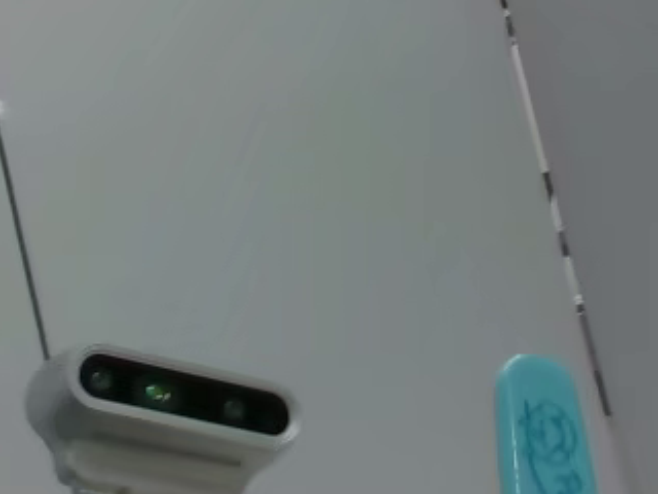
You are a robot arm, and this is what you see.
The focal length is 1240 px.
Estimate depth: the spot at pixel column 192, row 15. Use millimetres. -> ~908 mm
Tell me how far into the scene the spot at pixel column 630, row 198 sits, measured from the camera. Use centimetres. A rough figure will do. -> ~87 cm
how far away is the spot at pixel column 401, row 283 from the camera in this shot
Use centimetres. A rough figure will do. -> ~93 cm
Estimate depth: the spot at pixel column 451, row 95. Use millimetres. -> ~954 mm
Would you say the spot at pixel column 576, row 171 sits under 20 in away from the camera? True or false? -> false
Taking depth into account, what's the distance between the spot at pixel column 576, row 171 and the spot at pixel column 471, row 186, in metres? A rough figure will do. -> ~0.08 m
